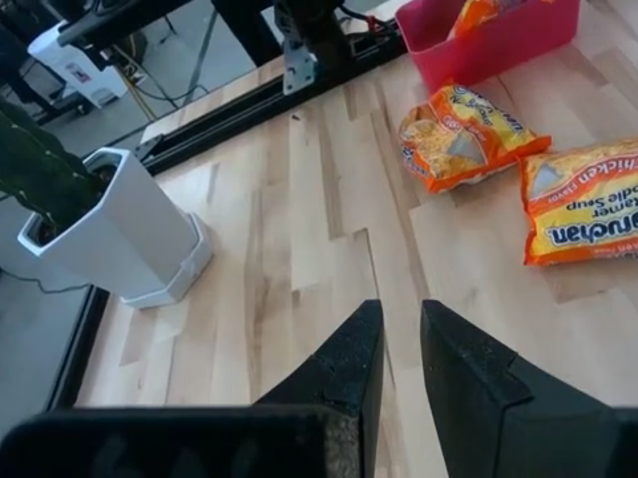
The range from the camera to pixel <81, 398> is 48.7 cm.
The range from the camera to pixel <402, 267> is 37.8 cm.
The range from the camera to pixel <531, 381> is 6.1 cm.
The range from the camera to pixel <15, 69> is 405.6 cm.
